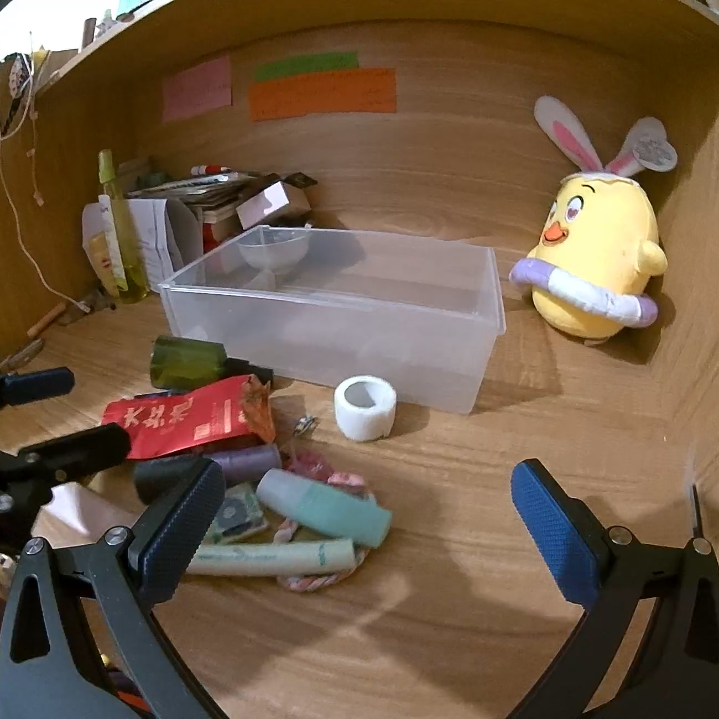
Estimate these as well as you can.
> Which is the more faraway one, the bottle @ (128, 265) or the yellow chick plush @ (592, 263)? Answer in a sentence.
I'd go with the bottle.
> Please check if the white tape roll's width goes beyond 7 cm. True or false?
false
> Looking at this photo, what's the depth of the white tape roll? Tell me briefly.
Around 22.5 cm.
